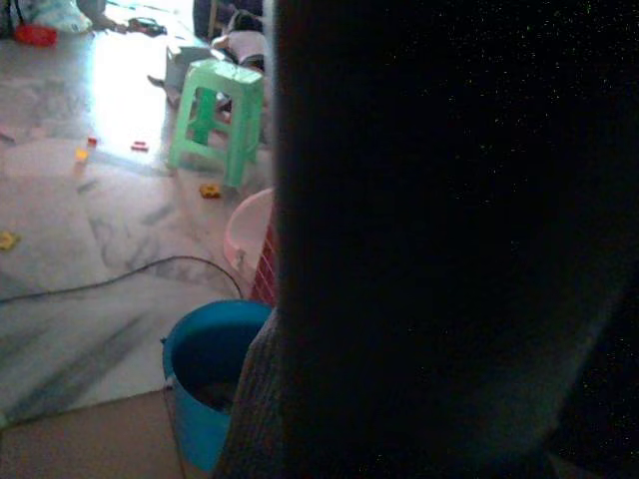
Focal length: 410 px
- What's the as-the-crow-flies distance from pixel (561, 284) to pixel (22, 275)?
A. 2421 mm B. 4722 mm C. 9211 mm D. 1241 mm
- D
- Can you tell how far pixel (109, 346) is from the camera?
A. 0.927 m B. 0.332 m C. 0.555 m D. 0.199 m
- A
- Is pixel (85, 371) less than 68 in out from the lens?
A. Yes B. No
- A
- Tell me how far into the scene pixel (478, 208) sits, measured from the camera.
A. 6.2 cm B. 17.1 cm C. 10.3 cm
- A
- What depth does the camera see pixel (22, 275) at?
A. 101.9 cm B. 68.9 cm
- A
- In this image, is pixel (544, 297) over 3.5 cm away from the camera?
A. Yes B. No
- A
